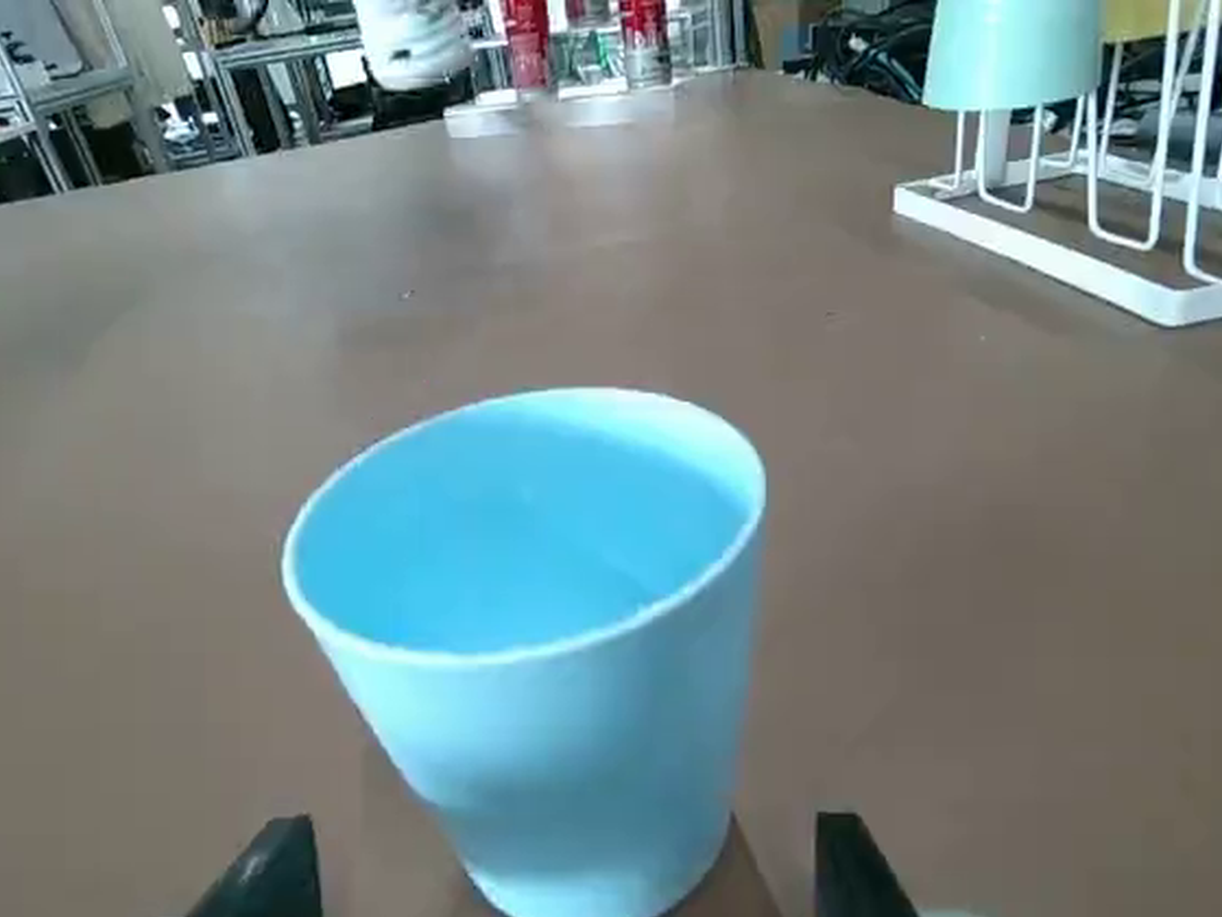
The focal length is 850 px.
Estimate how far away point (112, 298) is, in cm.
58.2
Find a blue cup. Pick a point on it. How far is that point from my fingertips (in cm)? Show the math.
Where the fingertips would meet: at (574, 824), depth ~ 15.6 cm
Blue cup: at (522, 579), depth ~ 17.7 cm
Forward = object depth - fingertip depth = 17.7 - 15.6 = 2.1 cm
Right of the fingertips ~ -1.2 cm
Down from the fingertips ~ -4.4 cm
Straight-line distance = sqrt(forward**2 + right**2 + down**2) = sqrt(2.1**2 + (-1.2)**2 + (-4.4)**2) = 5.0 cm
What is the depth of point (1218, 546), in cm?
22.8
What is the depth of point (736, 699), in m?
0.141
